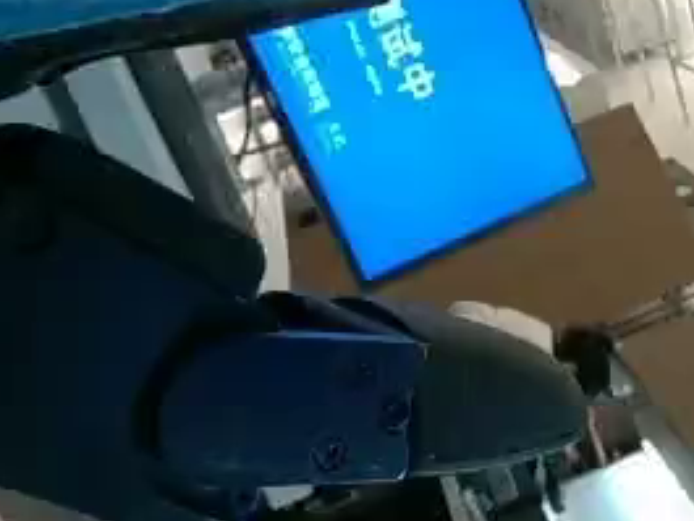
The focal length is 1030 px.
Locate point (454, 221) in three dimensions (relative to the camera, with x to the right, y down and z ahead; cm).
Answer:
(14.5, -5.3, 136.9)

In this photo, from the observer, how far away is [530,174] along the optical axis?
4.460 ft

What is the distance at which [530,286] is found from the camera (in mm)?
3977

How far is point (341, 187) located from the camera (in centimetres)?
133.4

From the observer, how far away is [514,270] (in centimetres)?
401.0

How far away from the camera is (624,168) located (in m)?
4.215

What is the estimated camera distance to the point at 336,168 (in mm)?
1324

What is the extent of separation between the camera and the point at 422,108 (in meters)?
1.308

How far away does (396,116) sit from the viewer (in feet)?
4.292

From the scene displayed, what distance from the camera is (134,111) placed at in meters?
1.114
